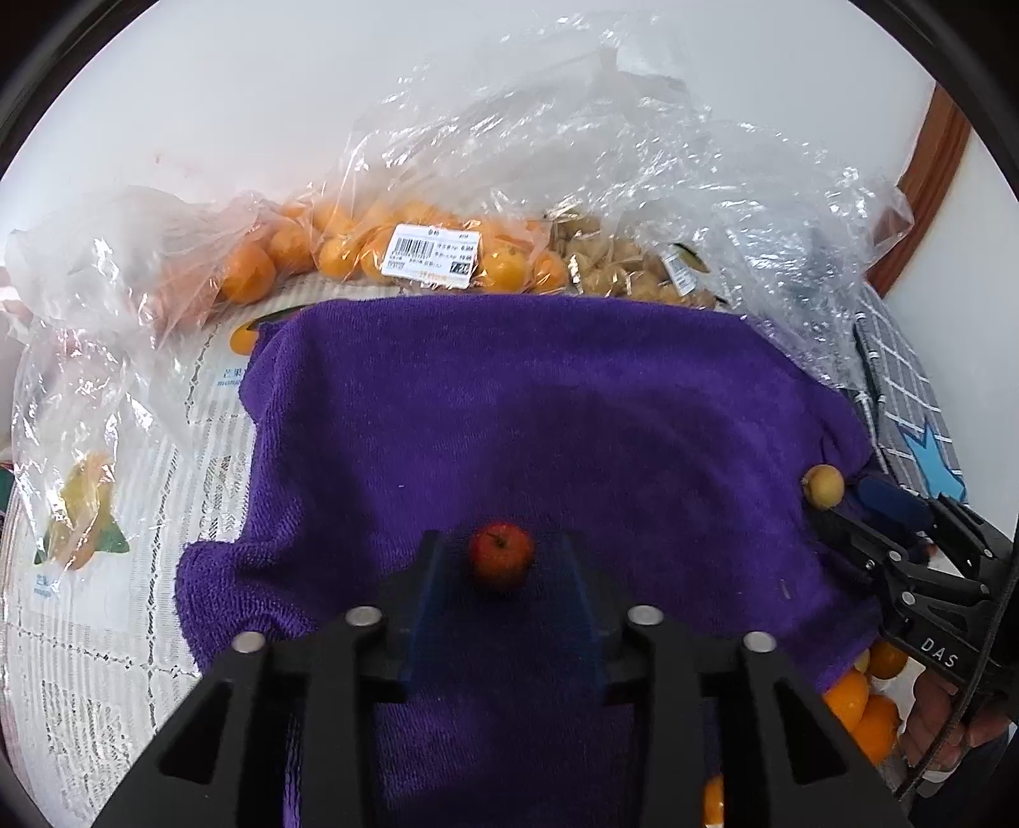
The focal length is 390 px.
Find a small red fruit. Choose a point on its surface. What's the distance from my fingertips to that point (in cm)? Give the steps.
Where the fingertips would meet: at (502, 543), depth ≈ 13.1 cm
Small red fruit: at (502, 553), depth ≈ 12.1 cm
Forward = object depth - fingertip depth = 12.1 - 13.1 = -1.0 cm
Right of the fingertips ≈ 0.0 cm
Down from the fingertips ≈ 0.1 cm
Straight-line distance = √(forward² + right² + down²) = √((-1.0)² + 0.0² + 0.1²) = 1.0 cm
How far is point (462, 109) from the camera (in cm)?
20.0
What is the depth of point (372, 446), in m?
0.153
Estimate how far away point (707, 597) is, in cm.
13.8
